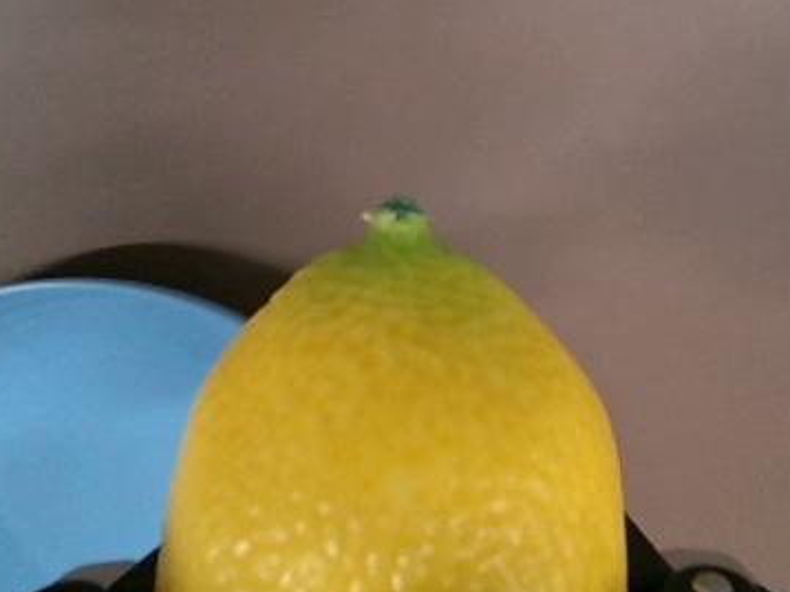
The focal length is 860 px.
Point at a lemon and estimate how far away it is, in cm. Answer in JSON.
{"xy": [393, 518], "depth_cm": 9.0}
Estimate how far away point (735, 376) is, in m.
0.304
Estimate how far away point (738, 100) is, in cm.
27.0
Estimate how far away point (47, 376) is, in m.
0.282
